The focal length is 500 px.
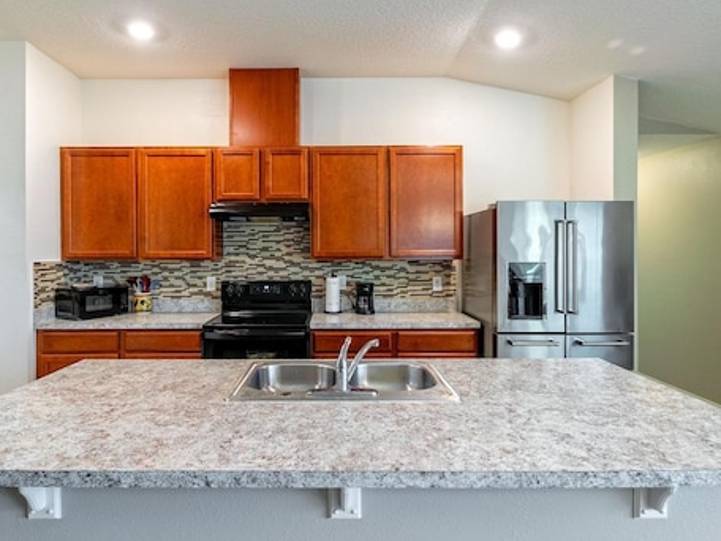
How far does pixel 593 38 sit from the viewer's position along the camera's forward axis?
296cm

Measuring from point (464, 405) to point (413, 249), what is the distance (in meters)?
2.17

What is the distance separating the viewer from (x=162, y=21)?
9.27 ft

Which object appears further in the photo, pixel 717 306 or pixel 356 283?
pixel 717 306

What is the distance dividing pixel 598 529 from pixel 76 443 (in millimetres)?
1365

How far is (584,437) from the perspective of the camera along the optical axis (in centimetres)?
129

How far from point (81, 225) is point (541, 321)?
323 centimetres

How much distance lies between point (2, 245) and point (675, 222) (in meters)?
6.01

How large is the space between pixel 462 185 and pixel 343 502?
2.79m

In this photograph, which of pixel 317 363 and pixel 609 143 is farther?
pixel 609 143

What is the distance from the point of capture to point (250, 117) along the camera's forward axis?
360cm

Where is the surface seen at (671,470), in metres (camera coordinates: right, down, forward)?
(0.67, 0.43, 1.12)

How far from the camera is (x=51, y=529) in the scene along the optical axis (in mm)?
1317

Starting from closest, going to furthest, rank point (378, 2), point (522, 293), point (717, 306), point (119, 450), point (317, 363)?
point (119, 450), point (317, 363), point (378, 2), point (522, 293), point (717, 306)

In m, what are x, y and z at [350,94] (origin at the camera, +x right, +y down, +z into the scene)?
(-0.09, -1.40, 3.88)

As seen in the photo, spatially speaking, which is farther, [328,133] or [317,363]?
[328,133]

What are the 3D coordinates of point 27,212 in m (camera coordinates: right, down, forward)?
(-2.20, -0.38, 3.17)

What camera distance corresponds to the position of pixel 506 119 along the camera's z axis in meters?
3.99

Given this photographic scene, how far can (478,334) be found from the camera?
3420 millimetres

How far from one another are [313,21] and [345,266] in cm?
179

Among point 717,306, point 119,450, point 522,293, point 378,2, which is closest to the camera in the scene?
point 119,450

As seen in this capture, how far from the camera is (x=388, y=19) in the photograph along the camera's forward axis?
9.43ft

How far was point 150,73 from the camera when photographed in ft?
12.1
